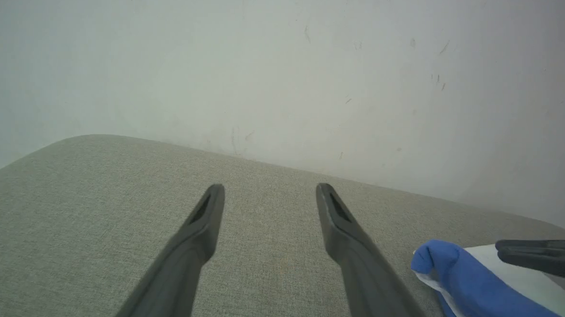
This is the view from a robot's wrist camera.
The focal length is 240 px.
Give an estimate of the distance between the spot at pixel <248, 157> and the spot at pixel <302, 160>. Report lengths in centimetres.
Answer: Just about 13.5 cm.
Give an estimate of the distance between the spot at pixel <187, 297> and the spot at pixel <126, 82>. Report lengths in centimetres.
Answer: Just about 59.7 cm.
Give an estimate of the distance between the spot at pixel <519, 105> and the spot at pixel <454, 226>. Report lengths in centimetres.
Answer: Just about 38.7 cm.
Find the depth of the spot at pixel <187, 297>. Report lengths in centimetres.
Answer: Its depth is about 6.2 cm.
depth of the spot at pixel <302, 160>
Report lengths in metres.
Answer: Somewhere near 0.584 m.
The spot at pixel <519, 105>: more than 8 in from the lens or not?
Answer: Yes
